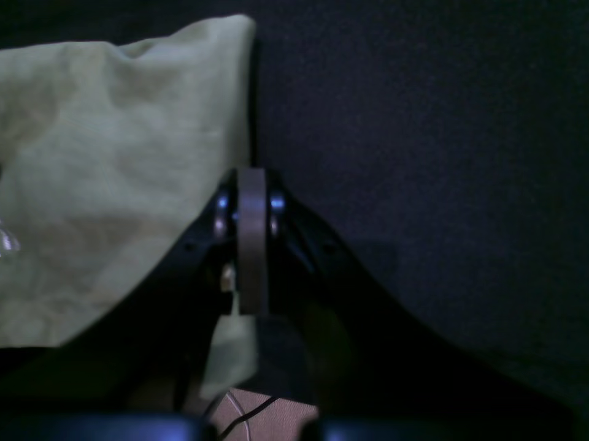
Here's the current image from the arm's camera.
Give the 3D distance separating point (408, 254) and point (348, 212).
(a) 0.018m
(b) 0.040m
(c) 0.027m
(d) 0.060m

b

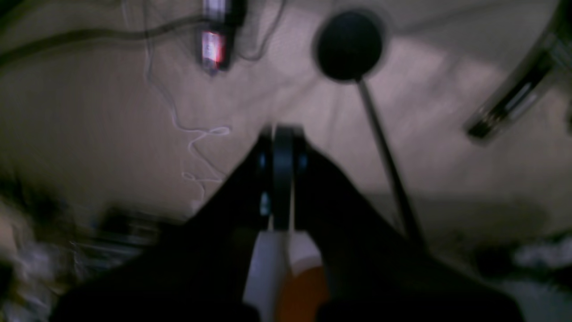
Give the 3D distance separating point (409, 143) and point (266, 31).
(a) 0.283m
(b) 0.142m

a

